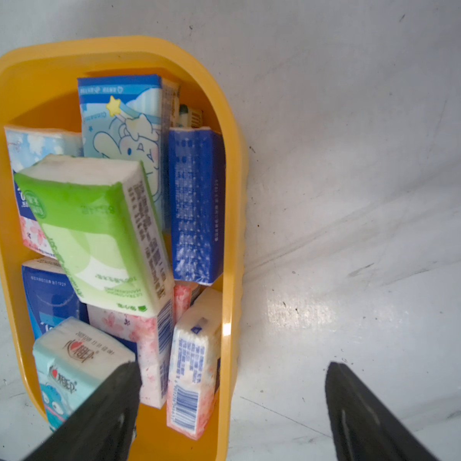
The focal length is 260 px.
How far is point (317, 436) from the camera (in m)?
0.201
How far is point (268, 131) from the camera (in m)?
0.162
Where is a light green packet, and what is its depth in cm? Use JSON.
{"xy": [87, 197], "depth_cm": 10.3}
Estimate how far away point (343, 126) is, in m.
0.149
